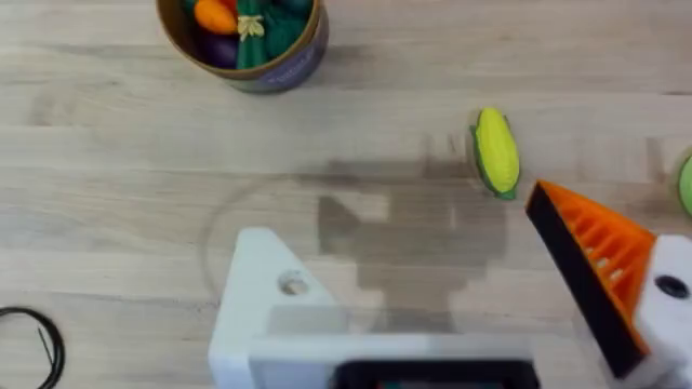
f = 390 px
- What's the camera depth reading for the spot at <63, 165>?
- It's 44.0 centimeters away.
- i need the depth for the spot at <238, 103>
- Around 43.8 centimeters.
- Compare the spot at <31, 18> with the spot at <559, 350>: which one is closer to the camera?
- Closer: the spot at <559, 350>
- What is the Euclidean distance between the spot at <31, 18> and the spot at <78, 250>?
- That's roughly 28.3 centimeters.
- What's the z-distance of the spot at <168, 341> from the camera?
- That's 41.0 centimeters.
- what depth is the spot at <29, 110> at
- 45.0 centimeters, roughly.
- What distance separates the spot at <78, 250> from the camera?
- About 42.7 centimeters from the camera.
- How long would a straight line from the spot at <29, 110> to the spot at <168, 341> be?
- Roughly 30.8 centimeters in a straight line.
